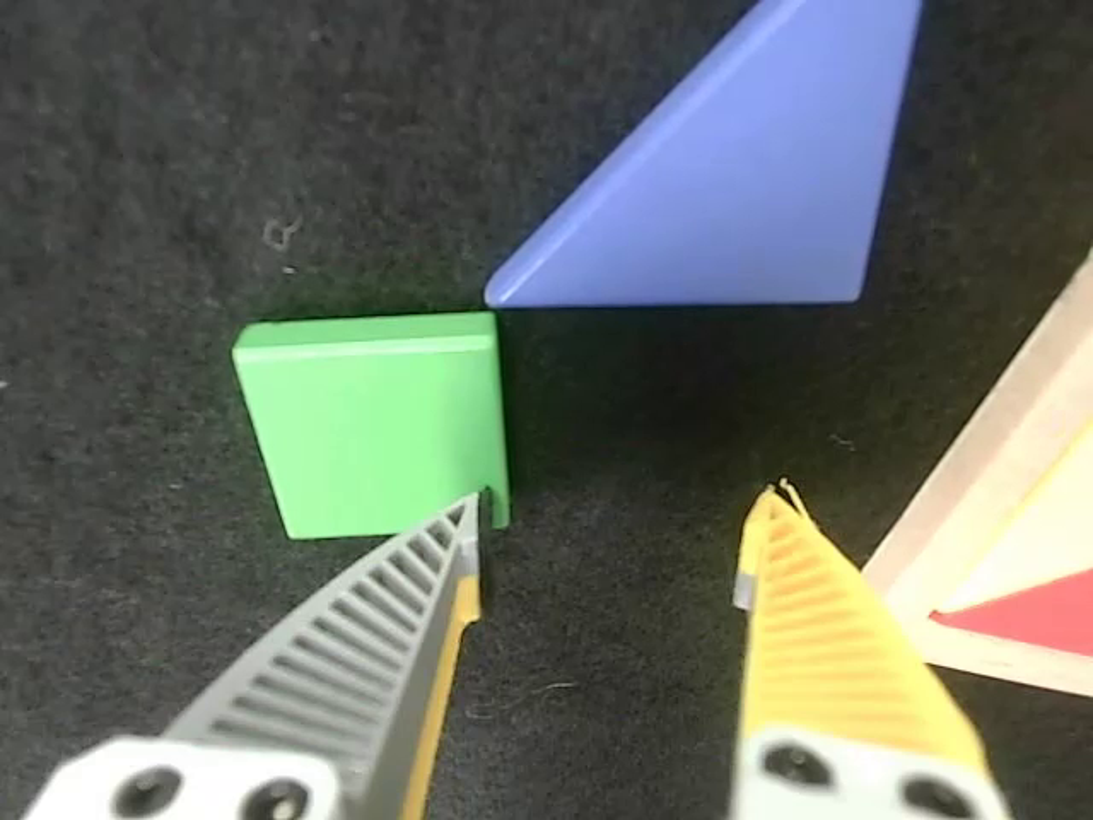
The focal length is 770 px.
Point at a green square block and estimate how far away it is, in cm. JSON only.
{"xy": [378, 419], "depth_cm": 11.0}
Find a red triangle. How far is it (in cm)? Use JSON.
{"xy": [1049, 615], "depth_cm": 13.8}
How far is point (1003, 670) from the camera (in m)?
0.15
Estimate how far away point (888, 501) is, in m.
0.13
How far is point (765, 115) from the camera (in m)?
0.09
